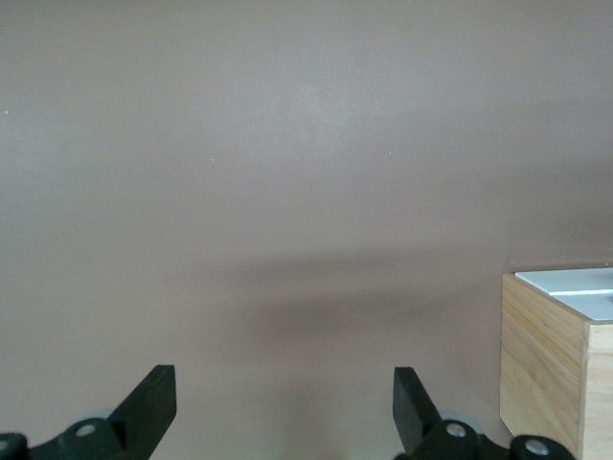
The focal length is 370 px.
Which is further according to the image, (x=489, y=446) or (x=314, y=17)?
(x=314, y=17)

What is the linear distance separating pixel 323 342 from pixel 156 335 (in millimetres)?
289

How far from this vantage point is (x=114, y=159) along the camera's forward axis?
1.951 feet

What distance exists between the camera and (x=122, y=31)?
56.3 centimetres

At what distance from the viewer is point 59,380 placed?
0.661m

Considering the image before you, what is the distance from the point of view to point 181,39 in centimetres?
56.1

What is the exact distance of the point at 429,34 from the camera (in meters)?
0.544

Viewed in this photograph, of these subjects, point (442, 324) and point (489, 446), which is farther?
point (442, 324)

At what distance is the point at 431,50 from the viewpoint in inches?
21.55

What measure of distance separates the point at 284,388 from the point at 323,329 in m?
0.130

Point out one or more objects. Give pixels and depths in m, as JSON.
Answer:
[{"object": "box", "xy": [546, 363], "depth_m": 0.486}]

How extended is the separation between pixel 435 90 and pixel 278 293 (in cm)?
40.3

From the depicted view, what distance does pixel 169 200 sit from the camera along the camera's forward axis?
60.2cm

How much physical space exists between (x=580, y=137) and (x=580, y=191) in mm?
82

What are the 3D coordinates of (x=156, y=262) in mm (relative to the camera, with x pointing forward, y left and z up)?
(621, 256, -47)

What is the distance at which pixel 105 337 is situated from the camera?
0.645 meters

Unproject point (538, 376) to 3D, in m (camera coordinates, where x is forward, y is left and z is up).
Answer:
(0.505, -0.315, -0.195)
